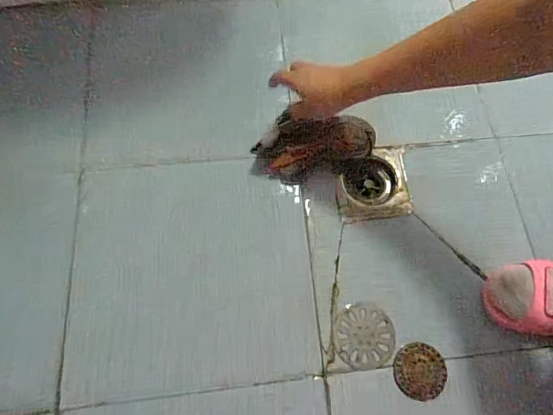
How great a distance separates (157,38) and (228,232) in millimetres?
388

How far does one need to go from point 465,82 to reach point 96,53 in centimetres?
61.5

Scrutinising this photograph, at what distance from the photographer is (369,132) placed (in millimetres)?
590

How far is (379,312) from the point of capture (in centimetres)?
53.3

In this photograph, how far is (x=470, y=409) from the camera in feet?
1.562

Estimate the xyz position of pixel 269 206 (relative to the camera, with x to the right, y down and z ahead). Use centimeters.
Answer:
(-0.9, -0.1, 60.8)

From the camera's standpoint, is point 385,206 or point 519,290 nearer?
point 519,290

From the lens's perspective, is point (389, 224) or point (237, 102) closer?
point (389, 224)

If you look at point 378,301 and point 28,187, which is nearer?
point 378,301

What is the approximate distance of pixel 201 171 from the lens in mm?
612

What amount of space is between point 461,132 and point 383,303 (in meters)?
0.290

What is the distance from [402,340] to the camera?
1.694 feet

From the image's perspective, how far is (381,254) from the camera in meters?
0.563

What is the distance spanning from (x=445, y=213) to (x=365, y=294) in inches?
6.50

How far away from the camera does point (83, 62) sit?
2.447 ft

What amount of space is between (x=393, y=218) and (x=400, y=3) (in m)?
0.421

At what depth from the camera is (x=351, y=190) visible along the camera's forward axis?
59.5 cm

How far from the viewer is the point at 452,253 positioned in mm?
552

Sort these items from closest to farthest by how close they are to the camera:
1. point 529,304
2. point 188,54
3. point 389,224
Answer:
1. point 529,304
2. point 389,224
3. point 188,54

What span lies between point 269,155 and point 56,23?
426mm

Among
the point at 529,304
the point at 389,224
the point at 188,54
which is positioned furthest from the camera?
the point at 188,54

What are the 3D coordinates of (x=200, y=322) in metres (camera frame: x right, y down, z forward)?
(-0.097, 0.147, 0.553)

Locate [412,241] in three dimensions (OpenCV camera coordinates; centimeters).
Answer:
(18.6, 4.6, 56.7)
